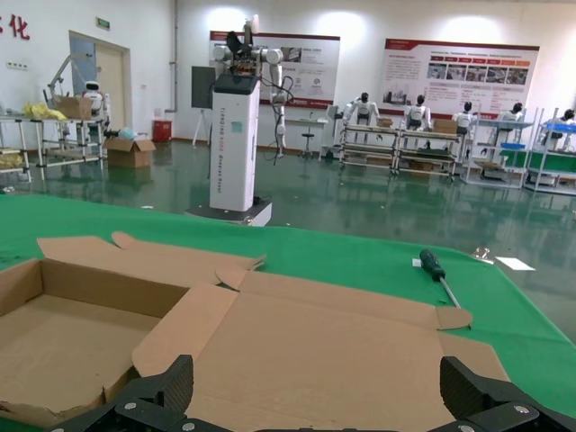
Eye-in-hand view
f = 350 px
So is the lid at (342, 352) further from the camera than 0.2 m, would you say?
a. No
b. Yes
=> b. Yes
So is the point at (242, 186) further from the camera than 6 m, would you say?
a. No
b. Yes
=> a. No
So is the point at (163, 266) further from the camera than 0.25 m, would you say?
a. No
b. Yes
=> b. Yes
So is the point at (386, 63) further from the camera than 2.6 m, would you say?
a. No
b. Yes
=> b. Yes
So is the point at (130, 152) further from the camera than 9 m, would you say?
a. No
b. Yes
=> a. No
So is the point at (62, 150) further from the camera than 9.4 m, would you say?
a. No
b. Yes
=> a. No
